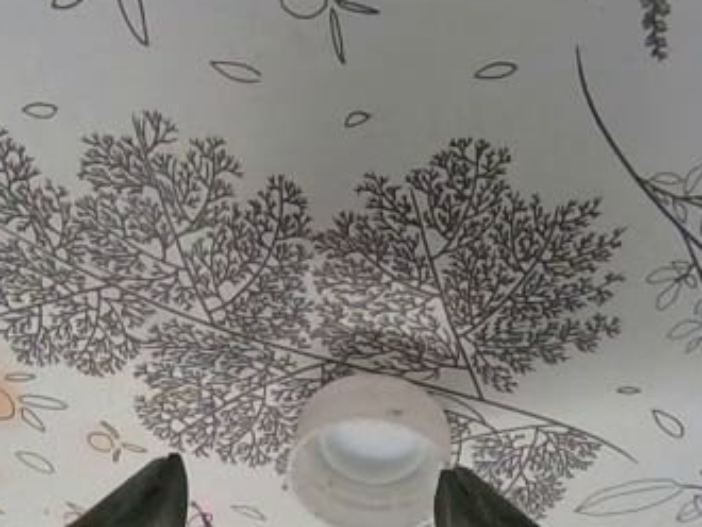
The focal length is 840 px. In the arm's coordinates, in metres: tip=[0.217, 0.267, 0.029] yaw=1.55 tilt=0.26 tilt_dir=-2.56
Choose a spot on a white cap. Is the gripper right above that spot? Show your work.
White cap: at (373, 438)
Where the gripper would land: (319, 436)
Offset right in the image ≈ 0.010 m
Offset up in the image ≈ -0.001 m
Image right, in the arm's axes = (cos(yaw), sin(yaw)) = (cos(1.55), sin(1.55)) = (0.021, 1.000)
Image up, in the arm's axes = (-sin(yaw), cos(yaw)) = (-1.000, 0.021)
Move = offset right × image right + offset up × image up = 0.010 × (0.021, 1.000) + (-0.001) × (-1.000, 0.021) = (0.001, 0.010) m
Goal = tip + move = (0.217, 0.267) + (0.001, 0.010) = (0.218, 0.277) m
Length of the move = √(0.001² + 0.010²) = 0.010 m
Lined up (within 0.02 m)? 0.010 < 0.02, so yes
